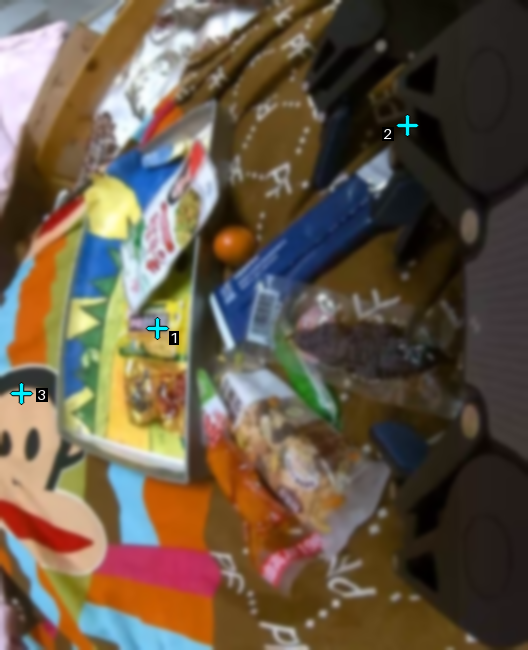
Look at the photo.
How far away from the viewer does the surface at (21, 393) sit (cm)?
39.4 centimetres
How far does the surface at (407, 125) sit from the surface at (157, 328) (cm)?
25.6 centimetres
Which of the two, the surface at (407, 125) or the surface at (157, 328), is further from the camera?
the surface at (157, 328)
